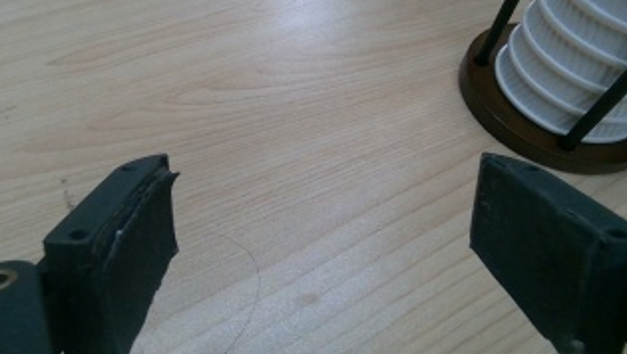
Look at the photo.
From the viewpoint of this photo, the spot at <385, 201> is 8.0 in away.
The distance separating the spot at <158, 177> and the spot at <66, 333> is roughly 1.3 in.
Looking through the camera, the spot at <122, 84> is about 8.8 in away.
Between the spot at <438, 271> and the spot at <66, 333>, the lens is nearest to the spot at <66, 333>.
The spot at <586, 249> sits 2.7 in from the camera.
From the lens, the spot at <530, 331> is about 7.1 in away.
